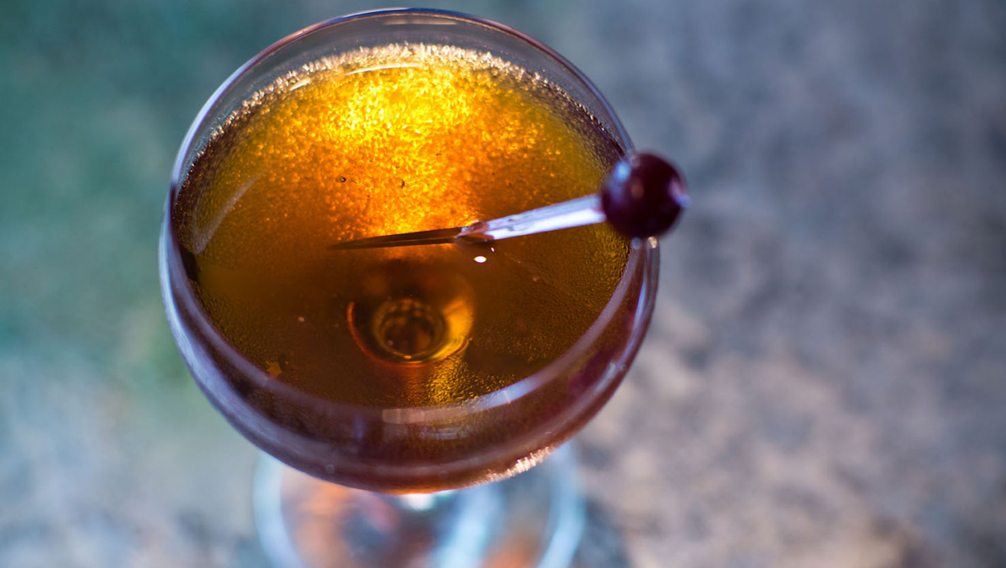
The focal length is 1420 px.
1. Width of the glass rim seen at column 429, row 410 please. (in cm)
10.0 centimetres
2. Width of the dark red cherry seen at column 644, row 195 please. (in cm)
1.5 centimetres
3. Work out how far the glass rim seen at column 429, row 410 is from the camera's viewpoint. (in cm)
28.4 centimetres
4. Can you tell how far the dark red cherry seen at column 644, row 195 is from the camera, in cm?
25.5 centimetres
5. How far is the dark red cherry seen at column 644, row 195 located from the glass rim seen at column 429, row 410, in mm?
64 millimetres
